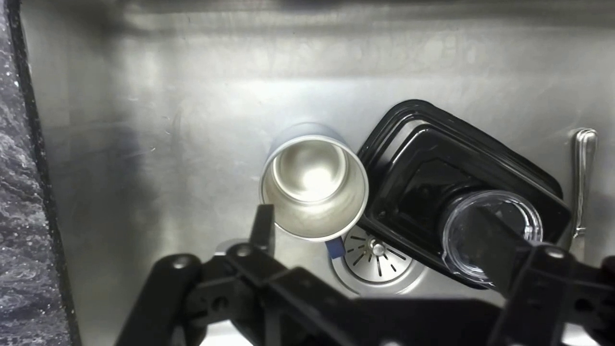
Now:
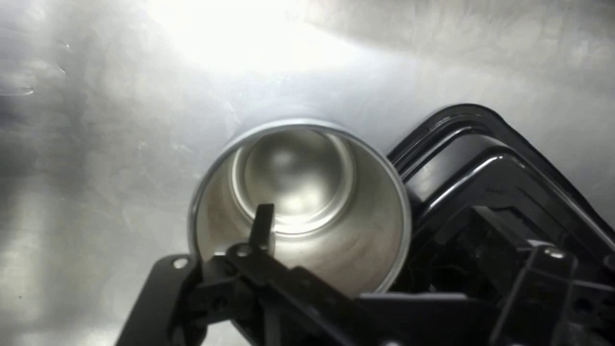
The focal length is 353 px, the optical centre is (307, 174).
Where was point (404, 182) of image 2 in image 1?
[377, 156]
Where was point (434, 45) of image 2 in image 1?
[378, 70]
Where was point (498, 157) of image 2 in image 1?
[422, 131]
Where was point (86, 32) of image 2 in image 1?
[177, 109]
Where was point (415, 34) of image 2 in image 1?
[365, 66]
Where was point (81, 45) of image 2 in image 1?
[176, 116]
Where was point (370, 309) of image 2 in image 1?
on the gripper
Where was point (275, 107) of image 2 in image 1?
[291, 127]
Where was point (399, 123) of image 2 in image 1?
[368, 120]
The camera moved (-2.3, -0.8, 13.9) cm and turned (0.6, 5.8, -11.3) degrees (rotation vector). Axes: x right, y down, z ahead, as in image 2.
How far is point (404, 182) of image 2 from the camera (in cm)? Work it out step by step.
Same point in image 1: (377, 156)
Lens distortion: small
Corrected for the turn = (377, 156) rotated by (-0.6, -5.8, 11.3) degrees = (342, 170)
Parallax in x = 342 − 404 = -62 px
Pixels from centre = 342 − 307 = 35 px
Depth = (focal length × move right − pixels from centre × move ahead) / parallax = (353 × (-2.3) − 35 × 13.9) / (-62) = (-811.9 − 486.5) / (-62) = -1298.4 / (-62) = 20.9 cm
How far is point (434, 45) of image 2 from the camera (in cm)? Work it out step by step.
Same point in image 1: (378, 70)
Lens distortion: small
Corrected for the turn = (378, 70) rotated by (-0.6, -5.8, 11.3) degrees = (360, 88)
Parallax in x = 360 − 434 = -74 px
Pixels from centre = 360 − 307 = 53 px
Depth = (focal length × move right − pixels from centre × move ahead) / parallax = (353 × (-2.3) − 53 × 13.9) / (-74) = (-811.9 − 736.7) / (-74) = -1548.6 / (-74) = 20.9 cm
